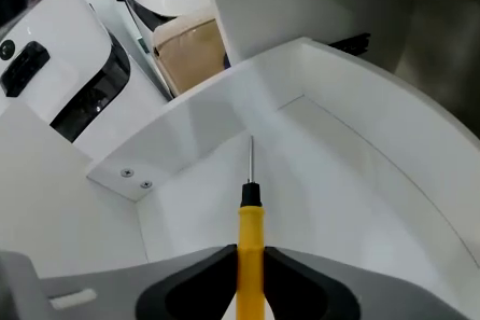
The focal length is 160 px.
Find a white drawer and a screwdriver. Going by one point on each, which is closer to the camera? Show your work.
White drawer: at (369, 178), depth ≈ 13.5 cm
Screwdriver: at (248, 259), depth ≈ 10.2 cm
Compare the depths: 10.2 < 13.5
Closer to the camera: screwdriver
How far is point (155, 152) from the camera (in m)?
0.171
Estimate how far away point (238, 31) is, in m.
0.142
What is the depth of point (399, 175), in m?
0.126
